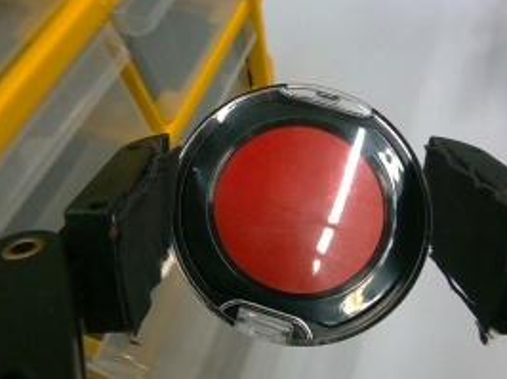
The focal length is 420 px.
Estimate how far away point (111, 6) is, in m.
0.17
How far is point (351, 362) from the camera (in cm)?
27.0
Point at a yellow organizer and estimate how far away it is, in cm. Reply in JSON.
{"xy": [56, 18], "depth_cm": 14.8}
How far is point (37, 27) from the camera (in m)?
0.14
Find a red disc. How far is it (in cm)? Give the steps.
Location: (300, 214)
Edge pixels: (214, 209), (382, 209)
Span in pixels = 382 - 214 = 168 px
Actual span ≈ 3.4 cm
Distance from the camera = focal length * actual span / span in pixels = 420 * 3.4 / 168 = 8.5 cm
